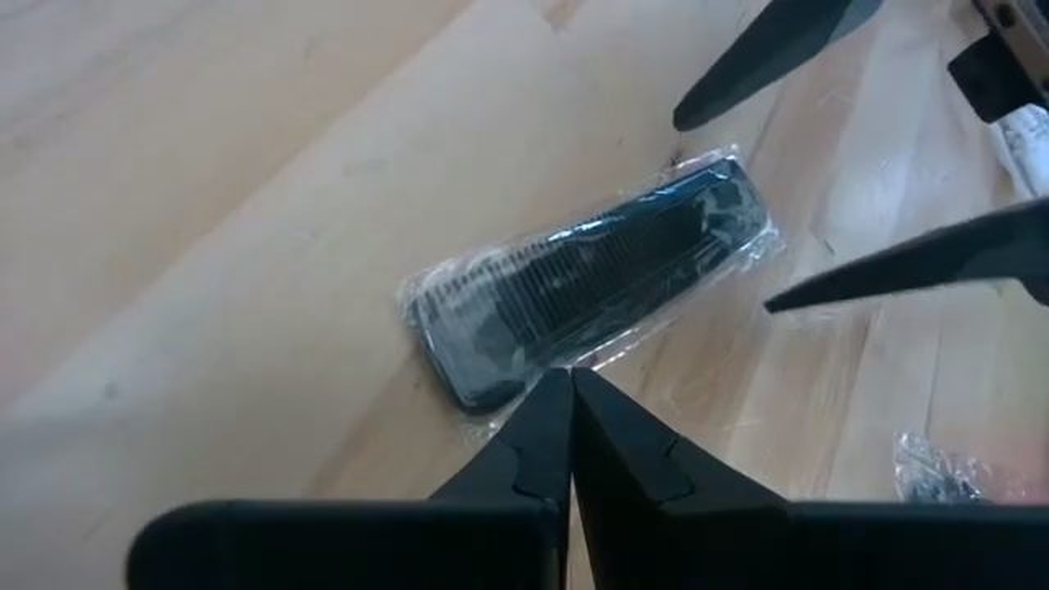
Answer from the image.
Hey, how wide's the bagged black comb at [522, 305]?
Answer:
0.032 metres
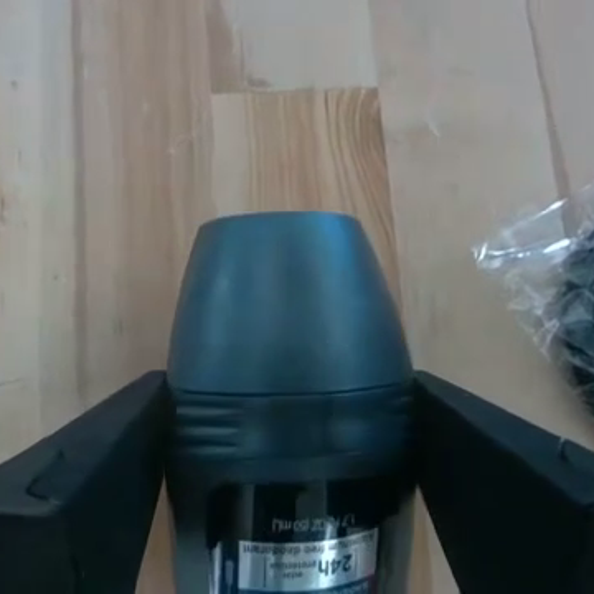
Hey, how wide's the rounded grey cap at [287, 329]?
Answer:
0.039 metres
